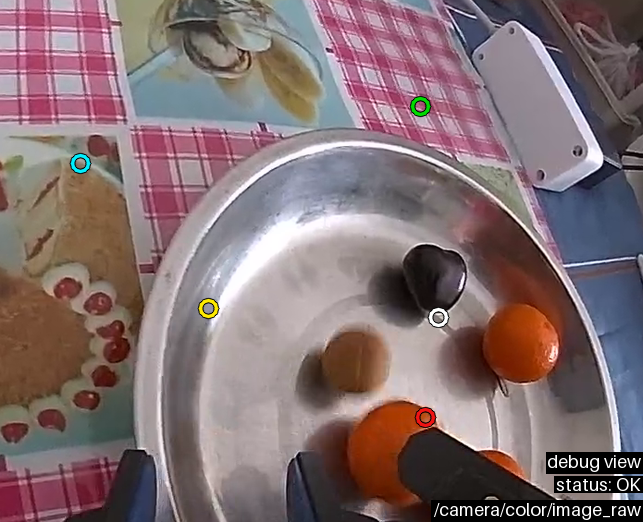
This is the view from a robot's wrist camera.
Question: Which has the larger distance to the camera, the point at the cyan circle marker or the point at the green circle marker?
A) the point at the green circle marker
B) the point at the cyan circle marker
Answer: A)

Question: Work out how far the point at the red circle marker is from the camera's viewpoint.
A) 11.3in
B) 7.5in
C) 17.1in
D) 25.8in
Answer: B)

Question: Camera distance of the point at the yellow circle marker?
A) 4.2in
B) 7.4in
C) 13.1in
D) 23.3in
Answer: B)

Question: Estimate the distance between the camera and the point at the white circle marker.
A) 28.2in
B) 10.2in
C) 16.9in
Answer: B)

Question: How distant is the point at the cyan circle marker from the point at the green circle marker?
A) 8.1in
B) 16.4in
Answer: A)

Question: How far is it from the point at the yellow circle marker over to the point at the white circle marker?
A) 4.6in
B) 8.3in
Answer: A)

